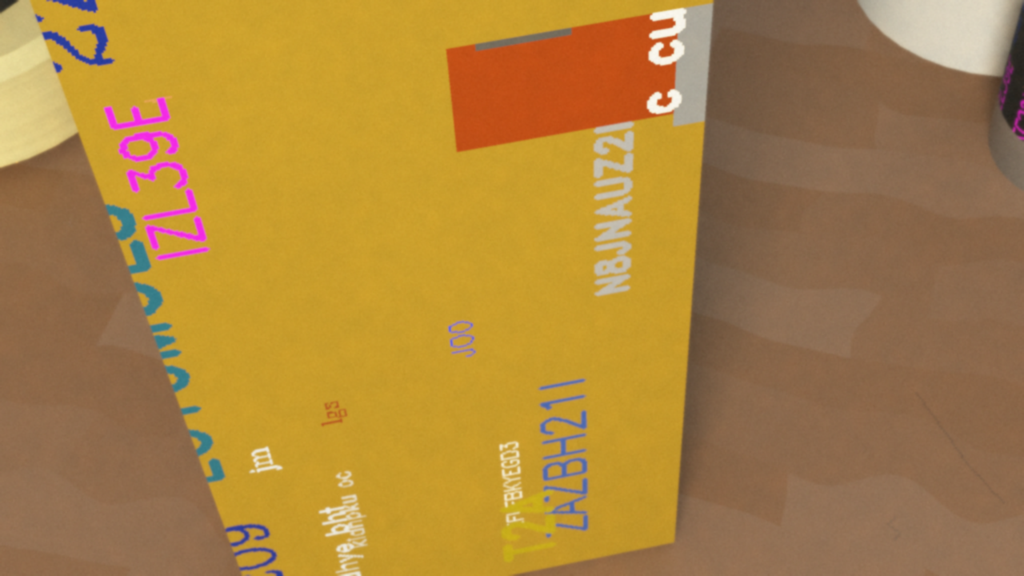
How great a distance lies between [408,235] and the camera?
0.817 feet

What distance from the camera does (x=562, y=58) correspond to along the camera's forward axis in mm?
226

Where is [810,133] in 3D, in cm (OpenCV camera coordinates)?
(7.8, -4.0, 41.7)

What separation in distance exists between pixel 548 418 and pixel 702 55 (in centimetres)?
9.0

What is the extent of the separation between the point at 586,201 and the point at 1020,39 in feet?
0.57

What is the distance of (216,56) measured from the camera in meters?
0.21

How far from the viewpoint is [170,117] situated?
0.22 meters

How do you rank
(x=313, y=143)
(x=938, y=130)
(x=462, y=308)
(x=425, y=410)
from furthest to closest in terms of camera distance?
1. (x=938, y=130)
2. (x=425, y=410)
3. (x=462, y=308)
4. (x=313, y=143)

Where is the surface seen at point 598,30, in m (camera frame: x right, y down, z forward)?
(0.012, -0.036, 0.223)

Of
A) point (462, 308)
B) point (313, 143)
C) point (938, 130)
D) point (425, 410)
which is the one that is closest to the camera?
point (313, 143)

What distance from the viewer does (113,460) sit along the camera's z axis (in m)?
0.36

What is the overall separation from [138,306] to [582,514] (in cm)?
13.1

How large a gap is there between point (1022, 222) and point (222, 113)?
0.24 m

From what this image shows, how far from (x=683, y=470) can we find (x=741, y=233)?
71 millimetres

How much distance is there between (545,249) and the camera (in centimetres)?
25.8

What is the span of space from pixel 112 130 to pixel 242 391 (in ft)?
0.21

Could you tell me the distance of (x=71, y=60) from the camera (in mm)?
209

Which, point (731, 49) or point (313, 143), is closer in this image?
point (313, 143)

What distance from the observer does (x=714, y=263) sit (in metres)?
0.39

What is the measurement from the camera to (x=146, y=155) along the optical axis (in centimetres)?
22.5

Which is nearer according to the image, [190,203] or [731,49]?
[190,203]

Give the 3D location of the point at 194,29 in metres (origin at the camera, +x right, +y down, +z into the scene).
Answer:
(-0.041, -0.034, 0.209)

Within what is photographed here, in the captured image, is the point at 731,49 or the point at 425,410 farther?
the point at 731,49
